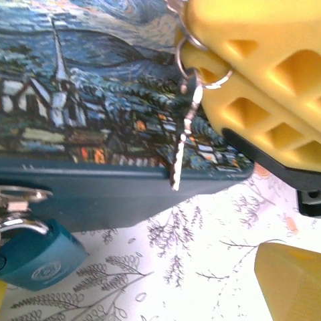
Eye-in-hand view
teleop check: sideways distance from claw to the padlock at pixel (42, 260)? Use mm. left 28
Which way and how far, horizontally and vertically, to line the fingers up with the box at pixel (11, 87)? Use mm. left 26 / up 62
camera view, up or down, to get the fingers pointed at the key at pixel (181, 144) up
